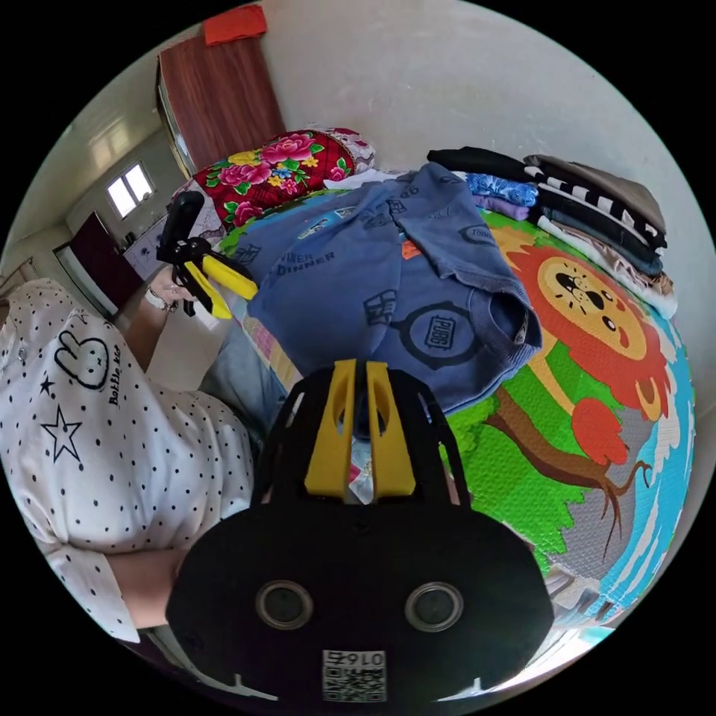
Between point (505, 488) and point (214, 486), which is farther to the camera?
point (214, 486)

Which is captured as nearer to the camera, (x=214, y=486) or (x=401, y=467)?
(x=401, y=467)

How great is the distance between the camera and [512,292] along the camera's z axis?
7.13 inches

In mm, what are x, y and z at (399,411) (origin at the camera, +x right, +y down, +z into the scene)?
(16, 20, 86)

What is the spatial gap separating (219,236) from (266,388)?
1.910ft

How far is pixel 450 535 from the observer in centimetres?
4.0

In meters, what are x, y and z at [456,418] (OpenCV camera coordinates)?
(0.081, 0.046, 0.164)

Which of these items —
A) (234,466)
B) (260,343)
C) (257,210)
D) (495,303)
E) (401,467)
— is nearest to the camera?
(401,467)

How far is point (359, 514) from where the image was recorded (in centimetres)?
4.7

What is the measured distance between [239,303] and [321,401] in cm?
42.2

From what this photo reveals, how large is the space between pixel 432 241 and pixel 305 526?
0.365 meters

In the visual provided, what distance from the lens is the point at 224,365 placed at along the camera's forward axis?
0.462 metres

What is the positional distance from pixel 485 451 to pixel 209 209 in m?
0.960

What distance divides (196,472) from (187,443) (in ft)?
0.142

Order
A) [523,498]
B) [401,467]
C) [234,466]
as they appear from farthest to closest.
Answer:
1. [234,466]
2. [523,498]
3. [401,467]

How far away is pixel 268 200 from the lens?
0.598 m

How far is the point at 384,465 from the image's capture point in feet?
0.214

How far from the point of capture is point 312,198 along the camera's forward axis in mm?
633

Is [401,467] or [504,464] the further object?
[504,464]

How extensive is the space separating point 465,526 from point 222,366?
0.564 meters

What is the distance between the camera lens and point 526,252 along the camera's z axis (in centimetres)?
28.5

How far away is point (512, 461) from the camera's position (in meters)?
0.133

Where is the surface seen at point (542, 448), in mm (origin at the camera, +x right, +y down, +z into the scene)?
(155, 72, 130)
